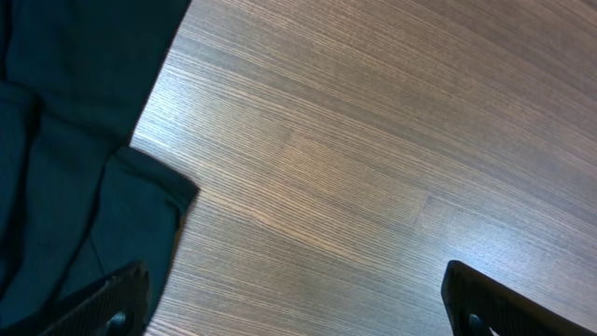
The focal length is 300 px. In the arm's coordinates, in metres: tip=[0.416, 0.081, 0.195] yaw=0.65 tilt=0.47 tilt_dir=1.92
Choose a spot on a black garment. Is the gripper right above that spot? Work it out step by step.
Black garment: pixel (94, 202)
Going straight down, the gripper lands at: (266, 200)
Gap right in the picture ≈ -0.151 m
Gap up in the picture ≈ 0.001 m
Picture right, in the arm's axes = (cos(yaw), sin(yaw)) = (cos(0.65), sin(0.65)) = (0.796, 0.605)
Picture up, in the arm's axes = (-sin(yaw), cos(yaw)) = (-0.605, 0.796)
Move = gap right × picture right + gap up × picture up = -0.151 × (0.796, 0.605) + 0.001 × (-0.605, 0.796) = (-0.121, -0.091) m
Goal = tip + move = (0.416, 0.081) + (-0.121, -0.091) = (0.295, -0.010) m
Distance to move = √((-0.121)² + (-0.091)²) = 0.151 m
Lined up (within 0.02 m)? 0.151 ≥ 0.02, so no
